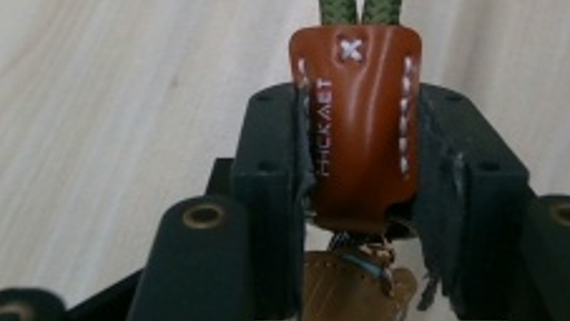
### 30 mm of clearance, enough for the tan leather charm at column 352, row 61? Write 1 for yes and 0 for no.
1

### Estimate the actual length of the tan leather charm at column 352, row 61. (Unit: mm) A rough figure will do.
about 36 mm

